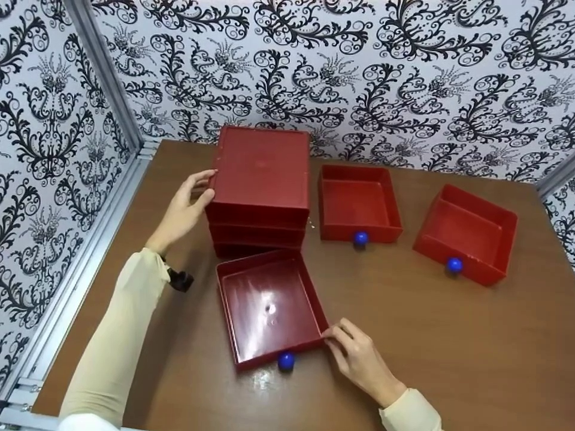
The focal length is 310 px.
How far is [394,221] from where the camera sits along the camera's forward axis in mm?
818

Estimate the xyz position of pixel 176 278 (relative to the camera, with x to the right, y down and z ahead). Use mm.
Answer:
(-172, 98, 478)

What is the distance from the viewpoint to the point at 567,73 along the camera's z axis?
658mm

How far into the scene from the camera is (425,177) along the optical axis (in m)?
0.911

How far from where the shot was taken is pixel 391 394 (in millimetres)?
506

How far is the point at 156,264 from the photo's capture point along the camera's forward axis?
44.9 centimetres

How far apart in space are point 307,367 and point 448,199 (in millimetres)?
538

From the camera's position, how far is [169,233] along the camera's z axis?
471mm

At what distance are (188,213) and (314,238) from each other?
0.366 metres

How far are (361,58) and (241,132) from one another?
293 mm

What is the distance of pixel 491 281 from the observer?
69.4cm

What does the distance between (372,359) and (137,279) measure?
15.19 inches

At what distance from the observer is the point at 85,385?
0.368m

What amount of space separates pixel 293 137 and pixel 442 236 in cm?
42.4

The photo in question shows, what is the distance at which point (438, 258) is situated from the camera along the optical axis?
74.2 cm

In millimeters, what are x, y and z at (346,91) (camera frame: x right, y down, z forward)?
(135, -285, 723)

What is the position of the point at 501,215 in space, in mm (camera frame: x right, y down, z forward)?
(542, -1, 814)
